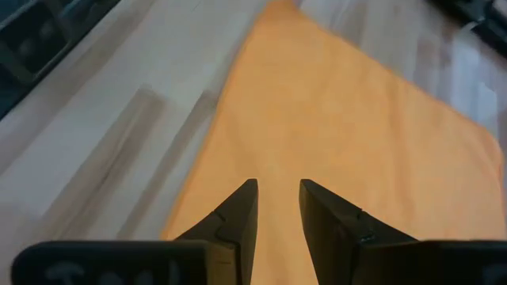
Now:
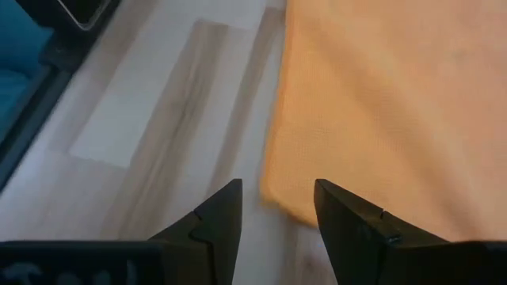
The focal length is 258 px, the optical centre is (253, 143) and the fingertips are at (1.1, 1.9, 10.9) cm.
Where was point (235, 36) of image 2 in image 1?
[170, 112]
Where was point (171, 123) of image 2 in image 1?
[94, 181]
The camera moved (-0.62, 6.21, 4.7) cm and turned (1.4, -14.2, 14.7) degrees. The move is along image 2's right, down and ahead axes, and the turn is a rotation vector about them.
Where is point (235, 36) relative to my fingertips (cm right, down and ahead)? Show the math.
Match in image 1: (170, 112)
Lens distortion: small
With the camera's turn undone = (170, 112) rotated by (-1.4, 14.2, -14.7) degrees = (232, 133)
Parallax in y = 133 - 36 = 97 px
Pixels from centre = 133 - 143 = -10 px
Depth = (focal length · move down - pixels from centre · move ahead) / parallax = (258 · 6.21 - (-10) · 4.7) / 97 = (1602.18 - (-47)) / 97 = 1649.18 / 97 = 17.0 cm
Right of the camera = (x - centre x) · depth / focal length = (235 - 253) · 17.0 / 258 = -1.2 cm
Down from the camera = (y - centre y) · depth / focal length = (36 - 143) · 17.0 / 258 = -7.1 cm
From the fingertips = (right, down, depth) - fingertips = (-1.2, -7.1, 17.0) - (1.1, 1.9, 10.9) = (-2.3, -9.0, 6.1) cm
Between the fingers? no
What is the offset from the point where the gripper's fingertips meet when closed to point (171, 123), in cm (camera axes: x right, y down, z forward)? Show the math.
Match in image 1: (94, 181)
Lens distortion: small
With the camera's turn undone = (94, 181) rotated by (-1.4, 14.2, -14.7) degrees = (184, 211)
Parallax in y = 211 - 123 = 88 px
Pixels from centre = 211 - 143 = 68 px
Depth = (focal length · move down - pixels from centre · move ahead) / parallax = (258 · 6.21 - 68 · 4.7) / 88 = (1602.18 - 319.6) / 88 = 1282.58 / 88 = 14.6 cm
Right of the camera = (x - centre x) · depth / focal length = (171 - 253) · 14.6 / 258 = -4.6 cm
Down from the camera = (y - centre y) · depth / focal length = (123 - 143) · 14.6 / 258 = -1.1 cm
From the fingertips = (right, down, depth) - fingertips = (-4.6, -1.1, 14.6) - (1.1, 1.9, 10.9) = (-5.7, -3.0, 3.7) cm
Between the fingers? no
